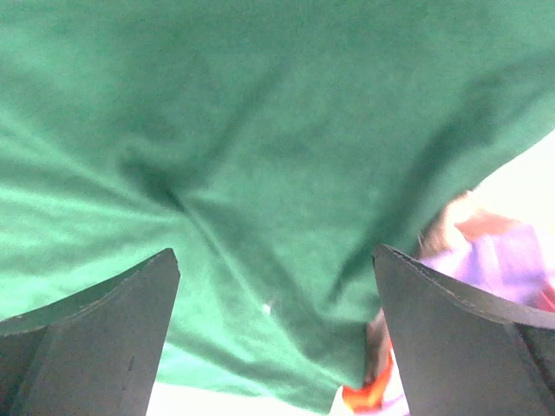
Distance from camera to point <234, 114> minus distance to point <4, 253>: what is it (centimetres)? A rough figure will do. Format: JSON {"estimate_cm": -5}
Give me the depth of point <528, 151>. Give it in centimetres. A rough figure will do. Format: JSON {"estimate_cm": 15}
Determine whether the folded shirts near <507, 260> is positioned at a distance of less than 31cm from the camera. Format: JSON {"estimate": true}
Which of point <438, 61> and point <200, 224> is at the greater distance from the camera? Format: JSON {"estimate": "point <200, 224>"}
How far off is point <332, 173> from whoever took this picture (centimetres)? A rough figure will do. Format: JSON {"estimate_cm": 16}
